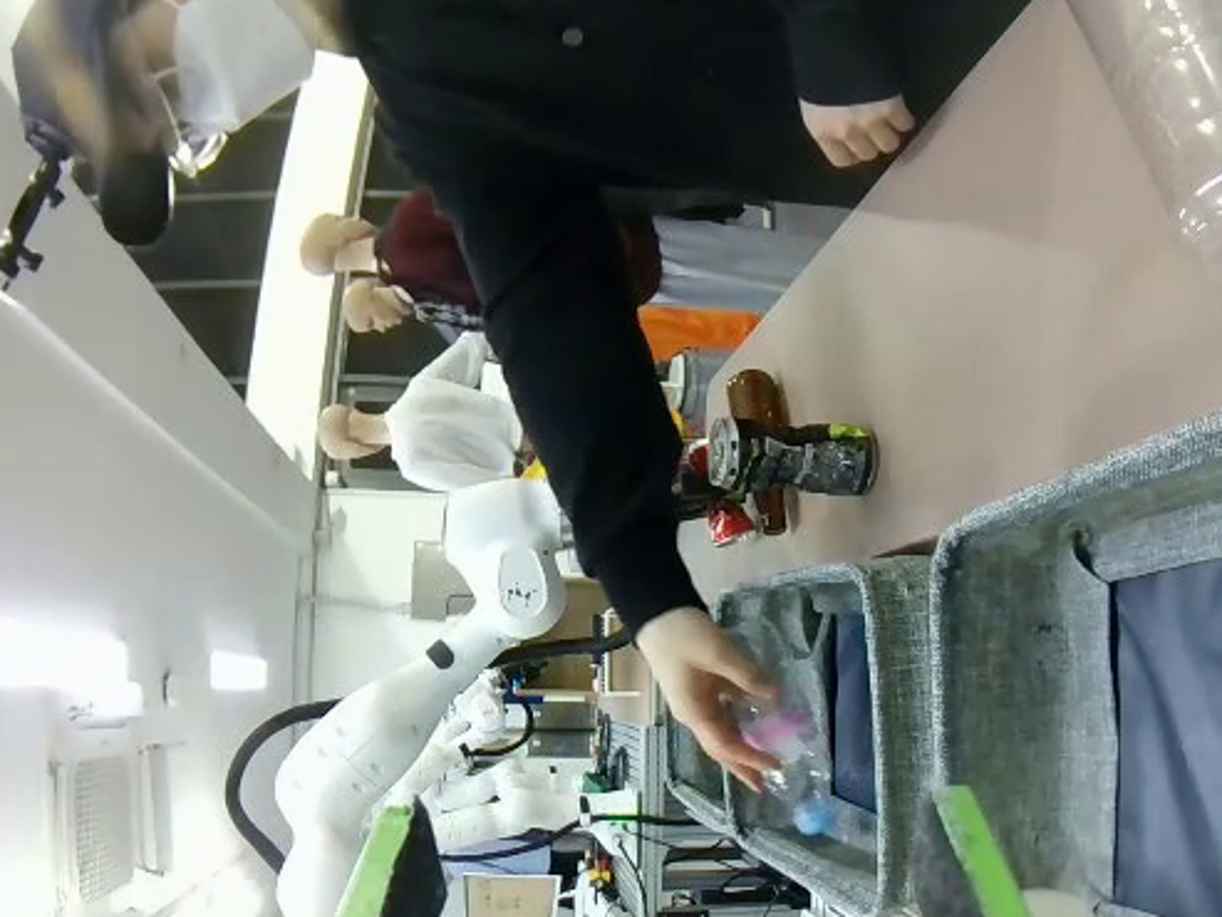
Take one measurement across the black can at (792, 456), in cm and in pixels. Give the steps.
Physical size ≈ 13.4 cm
Edge pixels: (709, 454), (875, 458)
Apparent size = √((875 - 709)² + (458 - 454)²) = 166 px
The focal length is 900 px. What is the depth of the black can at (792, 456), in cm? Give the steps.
Depth = focal length · physical size / apparent size = 900 · 13.4 / 166 = 72.7 cm
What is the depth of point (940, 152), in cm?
57.4
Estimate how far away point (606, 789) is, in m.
2.681
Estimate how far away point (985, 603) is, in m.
0.432
